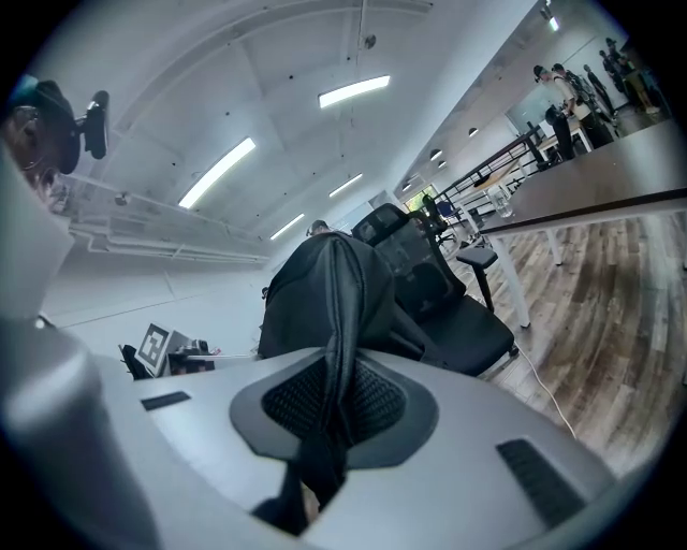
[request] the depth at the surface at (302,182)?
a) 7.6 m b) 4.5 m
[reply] b) 4.5 m
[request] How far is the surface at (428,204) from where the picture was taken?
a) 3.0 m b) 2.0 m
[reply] a) 3.0 m
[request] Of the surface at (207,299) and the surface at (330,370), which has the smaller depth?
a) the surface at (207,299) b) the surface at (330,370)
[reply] b) the surface at (330,370)
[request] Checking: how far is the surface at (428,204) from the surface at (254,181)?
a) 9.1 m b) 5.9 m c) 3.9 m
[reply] c) 3.9 m
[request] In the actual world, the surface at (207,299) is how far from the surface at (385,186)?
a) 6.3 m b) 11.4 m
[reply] a) 6.3 m
